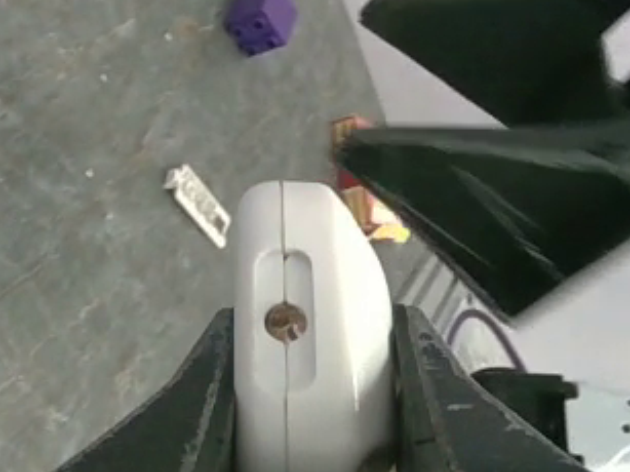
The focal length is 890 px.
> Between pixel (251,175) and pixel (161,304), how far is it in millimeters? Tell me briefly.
Around 137 millimetres, point to point.
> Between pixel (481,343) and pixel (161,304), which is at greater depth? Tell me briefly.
Pixel (481,343) is further.
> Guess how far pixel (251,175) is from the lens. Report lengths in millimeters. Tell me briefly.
Roughly 582 millimetres from the viewpoint.
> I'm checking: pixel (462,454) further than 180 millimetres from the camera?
No.
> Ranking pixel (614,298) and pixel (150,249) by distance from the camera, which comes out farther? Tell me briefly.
I think pixel (614,298).
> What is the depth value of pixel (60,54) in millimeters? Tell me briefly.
It's roughly 444 millimetres from the lens.
